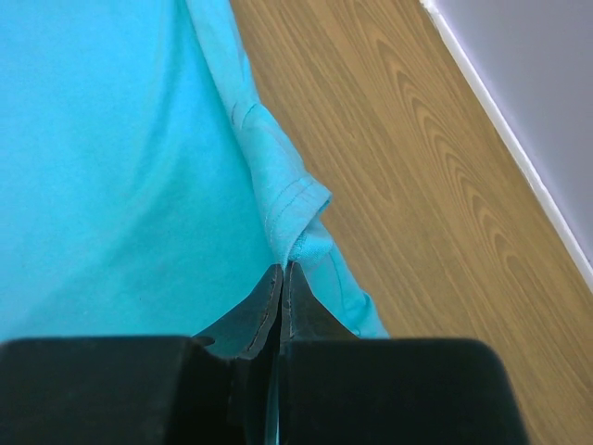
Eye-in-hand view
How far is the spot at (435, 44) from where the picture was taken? Around 0.359 meters.
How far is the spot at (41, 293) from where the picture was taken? Around 0.260 meters.
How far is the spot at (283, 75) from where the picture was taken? Around 0.323 meters.
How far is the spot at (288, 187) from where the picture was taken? Around 0.193 meters.
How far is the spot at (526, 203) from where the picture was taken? Around 0.352 meters.
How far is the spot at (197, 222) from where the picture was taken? Around 0.289 meters.
